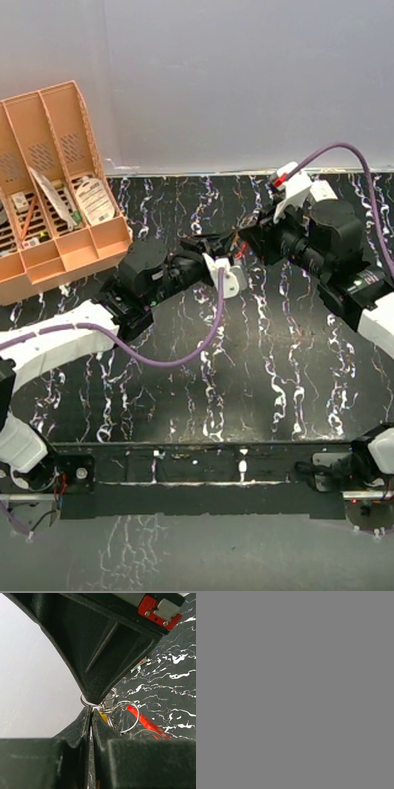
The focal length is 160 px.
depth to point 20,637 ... 53cm.
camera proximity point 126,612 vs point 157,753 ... Point 157,753.
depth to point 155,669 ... 49cm.
